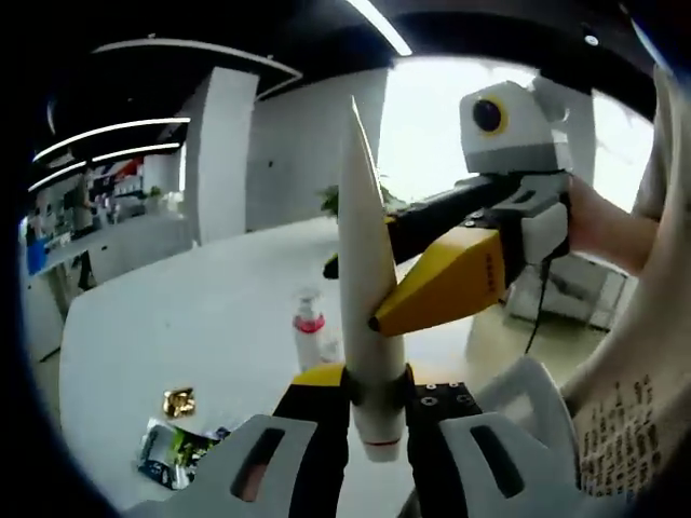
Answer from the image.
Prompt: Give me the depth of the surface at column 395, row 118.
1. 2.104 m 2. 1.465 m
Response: 1

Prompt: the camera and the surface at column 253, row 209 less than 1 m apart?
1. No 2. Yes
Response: 1

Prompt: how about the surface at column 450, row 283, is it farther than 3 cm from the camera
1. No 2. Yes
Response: 2

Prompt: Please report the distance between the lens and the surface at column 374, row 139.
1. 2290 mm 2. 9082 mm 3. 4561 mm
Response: 1

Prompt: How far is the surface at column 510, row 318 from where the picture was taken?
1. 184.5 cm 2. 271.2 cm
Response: 1

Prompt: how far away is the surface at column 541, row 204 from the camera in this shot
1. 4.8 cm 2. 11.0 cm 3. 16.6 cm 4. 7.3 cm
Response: 4

